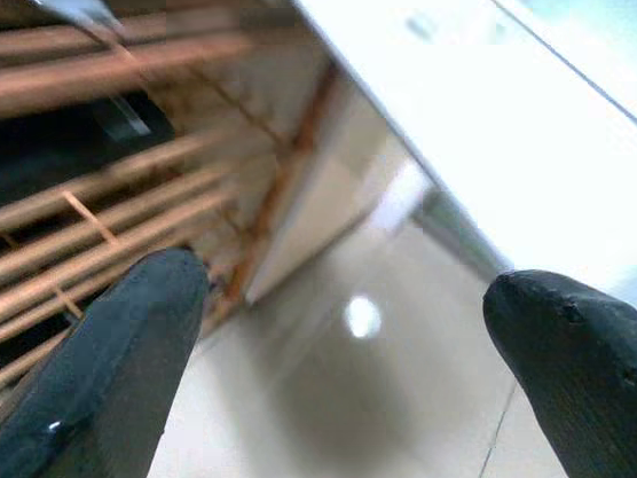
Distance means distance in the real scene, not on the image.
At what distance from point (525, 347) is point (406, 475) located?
2.827 feet

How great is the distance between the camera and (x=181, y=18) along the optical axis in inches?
11.77

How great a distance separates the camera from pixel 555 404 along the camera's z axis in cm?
8.0

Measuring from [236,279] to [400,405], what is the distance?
410 millimetres

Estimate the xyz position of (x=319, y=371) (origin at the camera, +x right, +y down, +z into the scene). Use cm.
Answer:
(0.1, 25.4, 88.1)

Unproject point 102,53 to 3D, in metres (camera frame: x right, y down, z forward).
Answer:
(-0.122, -0.105, 0.258)

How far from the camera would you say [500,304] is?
3.82 inches

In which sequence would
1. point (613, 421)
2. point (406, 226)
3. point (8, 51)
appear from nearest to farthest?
point (613, 421) < point (8, 51) < point (406, 226)

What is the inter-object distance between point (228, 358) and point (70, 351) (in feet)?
2.689

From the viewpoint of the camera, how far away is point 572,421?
0.076m

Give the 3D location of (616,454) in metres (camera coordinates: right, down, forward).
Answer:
(0.043, 0.031, 0.066)

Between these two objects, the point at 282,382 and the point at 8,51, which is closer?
the point at 8,51

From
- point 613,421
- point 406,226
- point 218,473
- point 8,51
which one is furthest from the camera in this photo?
point 406,226

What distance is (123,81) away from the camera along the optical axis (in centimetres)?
27.1

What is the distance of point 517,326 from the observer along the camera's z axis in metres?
0.091

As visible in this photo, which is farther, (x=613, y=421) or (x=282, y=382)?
(x=282, y=382)

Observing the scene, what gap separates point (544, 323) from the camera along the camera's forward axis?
0.082 meters

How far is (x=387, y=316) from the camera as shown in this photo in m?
1.013

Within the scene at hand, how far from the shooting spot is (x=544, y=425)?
0.084m

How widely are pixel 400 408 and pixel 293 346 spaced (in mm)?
241

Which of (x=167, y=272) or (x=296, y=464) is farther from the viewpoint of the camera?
(x=296, y=464)

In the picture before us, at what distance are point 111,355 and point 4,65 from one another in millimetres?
232

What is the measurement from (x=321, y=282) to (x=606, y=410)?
36.84 inches
